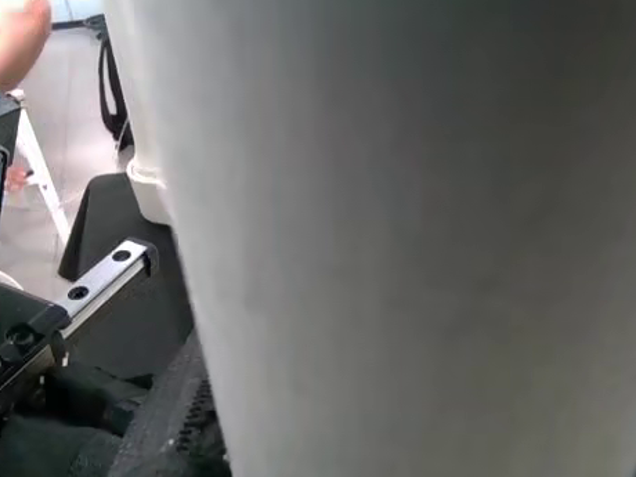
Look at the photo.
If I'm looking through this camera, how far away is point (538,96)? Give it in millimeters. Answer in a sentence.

The camera is separated from point (538,96) by 39 mm.

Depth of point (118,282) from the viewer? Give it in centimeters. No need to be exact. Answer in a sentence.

The range from the camera to point (118,282) is 19 cm.

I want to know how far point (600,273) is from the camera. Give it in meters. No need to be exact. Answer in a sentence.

From the viewpoint of this photo, point (600,273) is 0.05 m away.

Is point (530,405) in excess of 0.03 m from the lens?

yes

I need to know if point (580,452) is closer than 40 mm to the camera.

no

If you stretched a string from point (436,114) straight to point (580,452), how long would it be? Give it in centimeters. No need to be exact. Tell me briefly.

Straight-line distance, point (436,114) to point (580,452): 4 cm.

